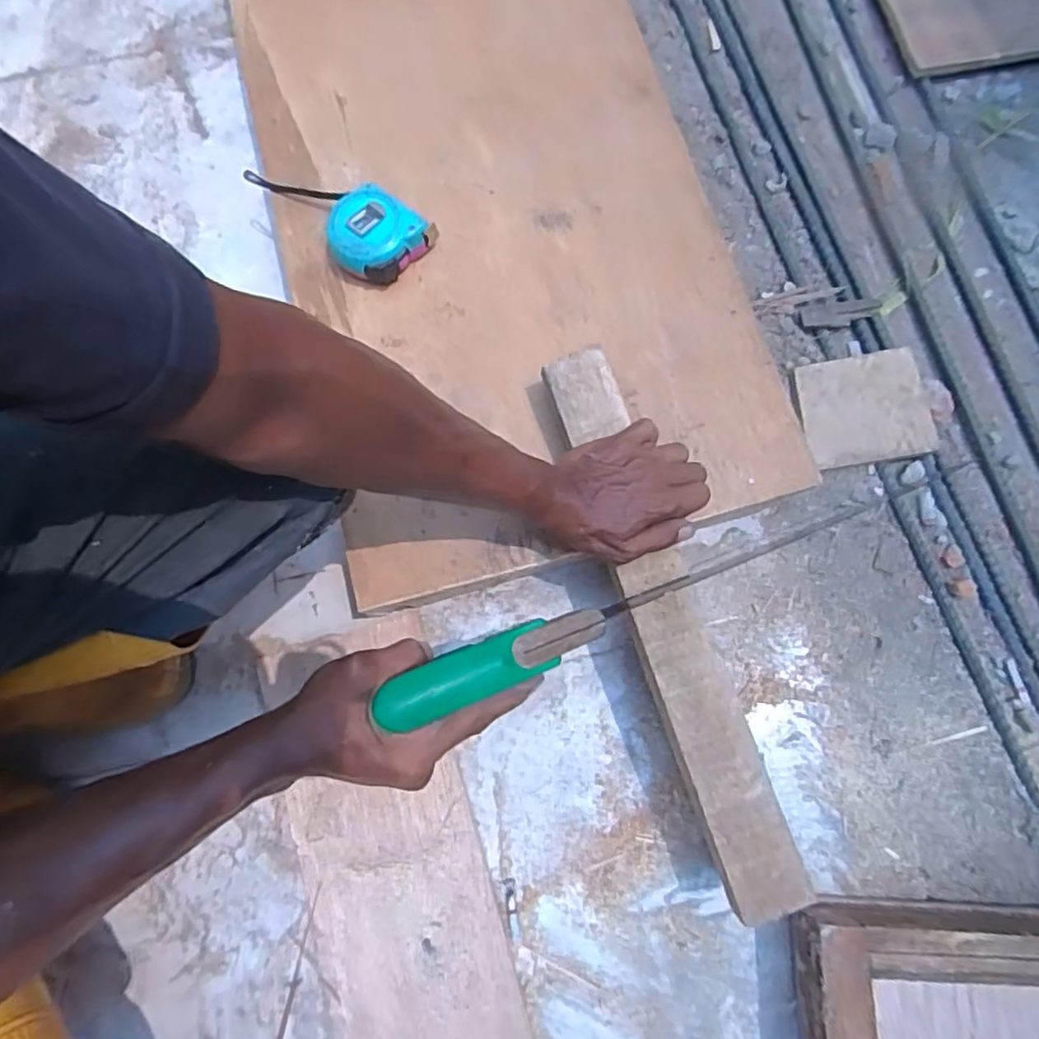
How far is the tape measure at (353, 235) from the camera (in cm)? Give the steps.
Edge pixels: (245, 169), (402, 273)
Actual size ≈ 17.4 cm
Apparent size = √((402 − 245)² + (273 − 169)²) = 188 px
Focal length ≈ 650 px
Distance from the camera = focal length × actual size / apparent size = 650 × 17.4 / 188 = 60.2 cm
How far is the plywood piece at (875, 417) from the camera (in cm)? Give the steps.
Edge pixels: (801, 423), (929, 399)
Actual size ≈ 12.5 cm
Apparent size = √((929 − 801)² + (423 − 399)²) = 130 px
Distance from the camera = focal length × actual size / apparent size = 650 × 12.5 / 130 = 62.5 cm
